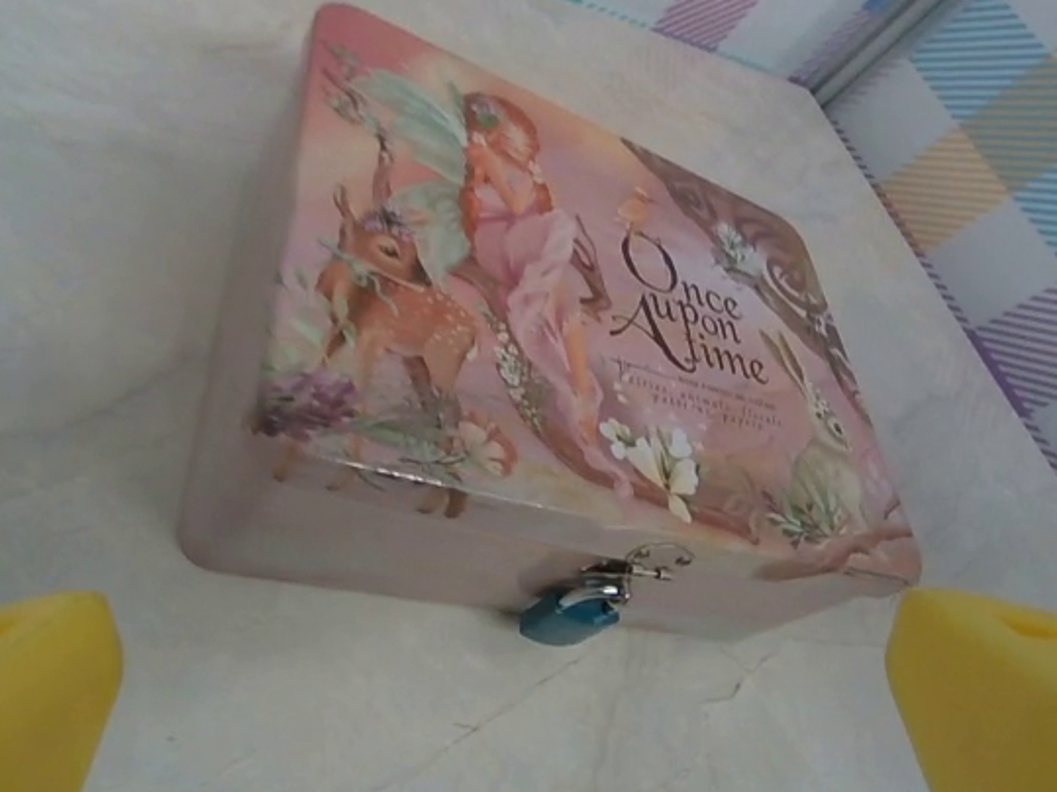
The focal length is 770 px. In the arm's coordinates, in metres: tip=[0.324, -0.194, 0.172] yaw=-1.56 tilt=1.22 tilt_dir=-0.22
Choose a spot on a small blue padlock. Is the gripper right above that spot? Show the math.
Small blue padlock: pixel (579, 608)
Where the gripper would land: below the picture
Error right in the picture ~ 0.098 m
Error up in the picture ~ 0.060 m
Picture right, in the arm's axes = (cos(yaw), sin(yaw)) = (cos(-1.56), sin(-1.56)) = (0.011, -1.000)
Picture up, in the arm's axes = (-sin(yaw), cos(yaw)) = (1.000, 0.011)
Move = error right * picture right + error up * picture up = 0.098 * (0.011, -1.000) + 0.060 * (1.000, 0.011) = (0.061, -0.097) m
Target = tip + move = (0.324, -0.194) + (0.061, -0.097) = (0.385, -0.291) m
Distance to move = sqrt(0.061**2 + (-0.097)**2) = 0.115 m
Lined up (within 0.02 m)? 0.115 >= 0.02, so no
